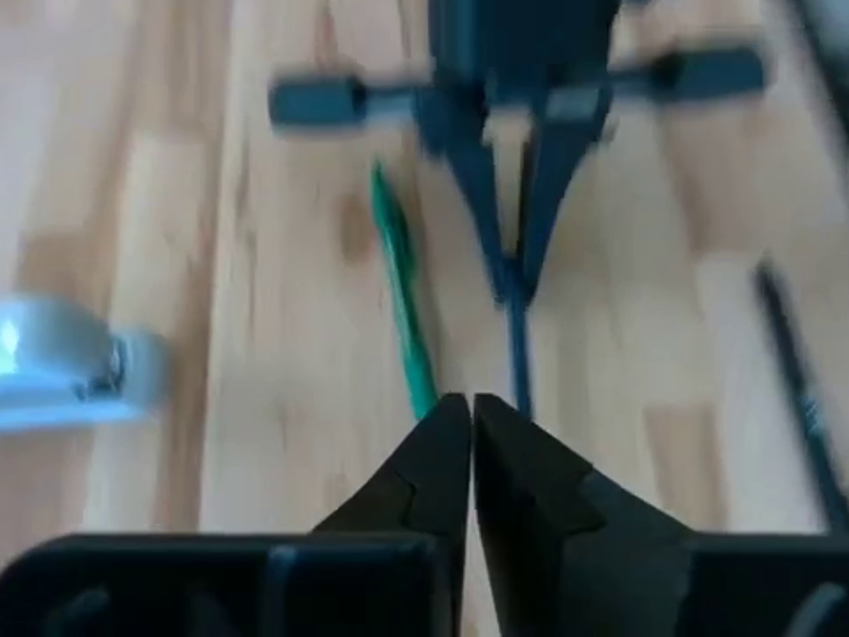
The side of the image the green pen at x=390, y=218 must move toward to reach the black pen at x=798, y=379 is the right.
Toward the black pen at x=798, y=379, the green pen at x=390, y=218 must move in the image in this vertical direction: down.
